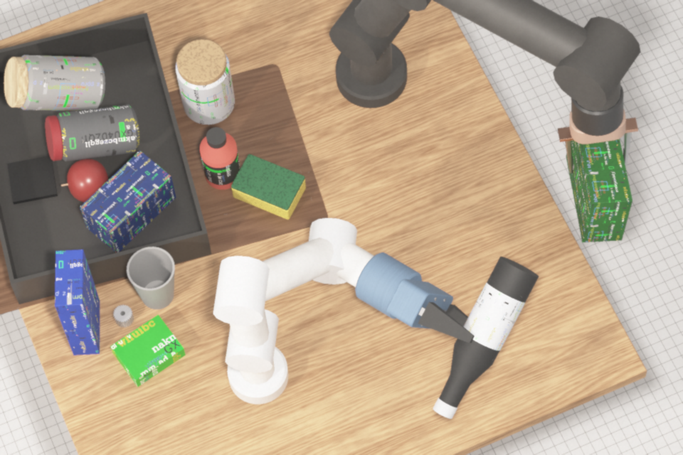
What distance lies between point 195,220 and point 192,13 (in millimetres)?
372

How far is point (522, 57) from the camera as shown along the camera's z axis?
13.875 feet

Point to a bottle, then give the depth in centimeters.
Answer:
(219, 158), 323.7 centimeters

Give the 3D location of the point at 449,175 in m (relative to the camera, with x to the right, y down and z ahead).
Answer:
(0.167, -0.081, 3.318)

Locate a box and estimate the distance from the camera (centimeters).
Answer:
(77, 302), 304.2 centimeters

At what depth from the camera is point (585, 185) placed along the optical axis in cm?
315.7

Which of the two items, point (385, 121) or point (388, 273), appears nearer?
point (388, 273)

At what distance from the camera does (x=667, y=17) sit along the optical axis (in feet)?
13.970

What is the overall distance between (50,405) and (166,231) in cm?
77.5

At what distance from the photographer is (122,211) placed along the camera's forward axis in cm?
322.2

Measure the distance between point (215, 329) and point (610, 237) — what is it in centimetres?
60.6

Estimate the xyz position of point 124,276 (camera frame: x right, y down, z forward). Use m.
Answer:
(-0.328, 0.075, 3.259)

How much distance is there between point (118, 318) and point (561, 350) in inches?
26.02

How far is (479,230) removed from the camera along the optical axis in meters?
3.275

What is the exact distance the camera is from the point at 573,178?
10.656 ft

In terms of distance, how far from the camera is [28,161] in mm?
3338

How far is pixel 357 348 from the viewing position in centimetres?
319.8

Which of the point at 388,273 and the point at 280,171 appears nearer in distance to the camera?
the point at 388,273

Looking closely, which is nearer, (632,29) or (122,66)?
(122,66)
